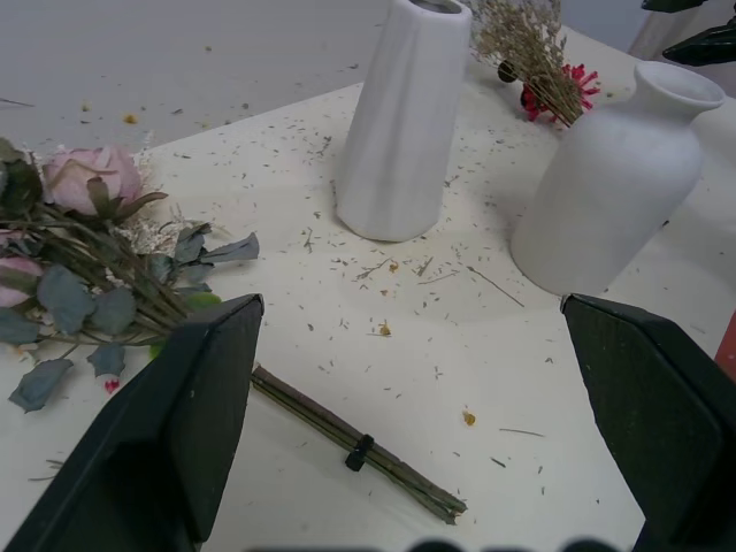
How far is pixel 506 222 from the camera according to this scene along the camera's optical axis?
35.2 centimetres

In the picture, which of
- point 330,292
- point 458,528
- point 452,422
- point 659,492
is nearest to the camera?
point 659,492

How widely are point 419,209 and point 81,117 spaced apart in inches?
11.26

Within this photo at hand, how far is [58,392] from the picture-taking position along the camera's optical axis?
21.6 cm

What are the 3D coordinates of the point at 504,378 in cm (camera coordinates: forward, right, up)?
(25.6, 7.7, -5.7)

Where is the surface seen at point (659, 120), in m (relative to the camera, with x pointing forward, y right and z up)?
(0.231, 0.151, 0.082)

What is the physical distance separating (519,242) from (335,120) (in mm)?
209

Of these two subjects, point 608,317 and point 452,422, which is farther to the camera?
point 452,422

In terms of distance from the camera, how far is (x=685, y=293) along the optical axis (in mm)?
324

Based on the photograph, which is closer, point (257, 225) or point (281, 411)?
point (281, 411)

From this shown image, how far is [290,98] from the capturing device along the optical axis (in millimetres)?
432

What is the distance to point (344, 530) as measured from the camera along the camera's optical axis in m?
0.195

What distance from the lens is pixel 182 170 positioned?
0.337 metres

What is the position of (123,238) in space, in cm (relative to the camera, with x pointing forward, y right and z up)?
(23.7, -13.0, 2.1)

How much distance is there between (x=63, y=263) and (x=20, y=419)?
0.075m

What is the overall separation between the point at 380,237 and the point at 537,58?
0.916ft

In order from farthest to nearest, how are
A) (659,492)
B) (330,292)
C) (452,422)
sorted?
(330,292), (452,422), (659,492)

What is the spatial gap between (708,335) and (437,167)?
0.214 meters

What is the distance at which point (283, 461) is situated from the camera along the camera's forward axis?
0.211 meters

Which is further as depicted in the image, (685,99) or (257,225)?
(257,225)

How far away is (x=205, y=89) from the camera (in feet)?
1.379

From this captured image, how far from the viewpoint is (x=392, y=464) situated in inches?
8.51
